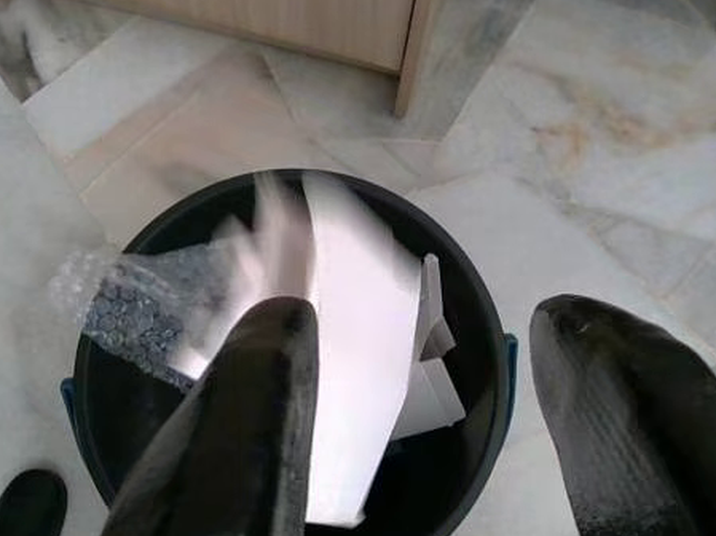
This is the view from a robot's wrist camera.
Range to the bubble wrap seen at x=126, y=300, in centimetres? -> approximately 41.9 centimetres
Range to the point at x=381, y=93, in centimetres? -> approximately 78.0 centimetres
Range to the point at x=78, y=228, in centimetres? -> approximately 72.3 centimetres
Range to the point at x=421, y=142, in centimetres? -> approximately 76.7 centimetres
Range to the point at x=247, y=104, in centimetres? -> approximately 77.4 centimetres
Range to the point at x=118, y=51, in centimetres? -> approximately 79.3 centimetres
